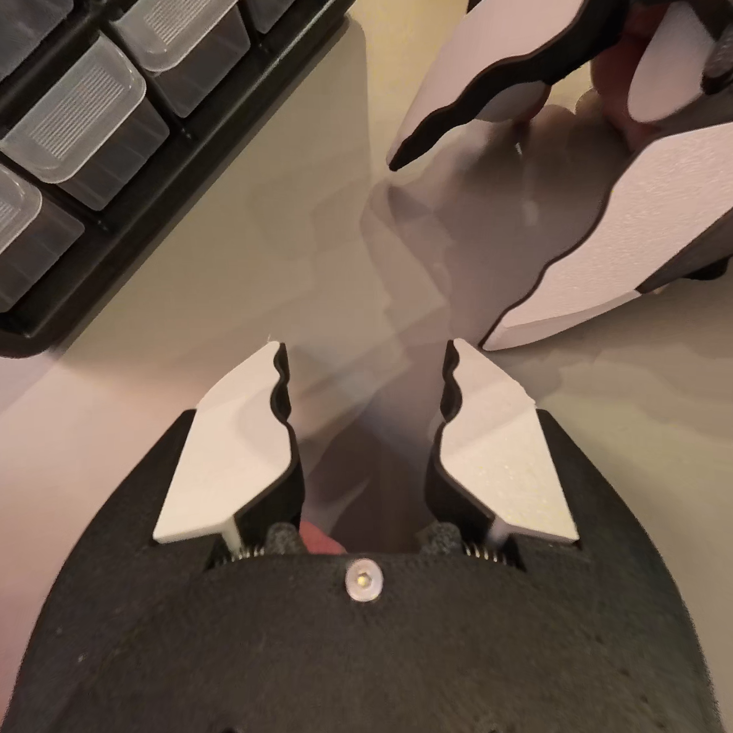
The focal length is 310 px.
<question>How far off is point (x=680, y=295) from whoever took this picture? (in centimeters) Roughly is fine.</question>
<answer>14 centimetres.</answer>
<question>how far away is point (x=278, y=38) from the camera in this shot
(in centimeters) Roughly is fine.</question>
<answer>16 centimetres.</answer>
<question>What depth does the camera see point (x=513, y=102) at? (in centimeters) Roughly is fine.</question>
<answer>14 centimetres.</answer>
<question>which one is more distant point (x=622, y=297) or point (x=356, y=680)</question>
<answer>Point (x=622, y=297).</answer>
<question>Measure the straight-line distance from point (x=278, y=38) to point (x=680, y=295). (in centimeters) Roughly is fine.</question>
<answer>23 centimetres.</answer>
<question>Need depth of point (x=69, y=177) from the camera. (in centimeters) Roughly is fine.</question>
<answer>12 centimetres.</answer>
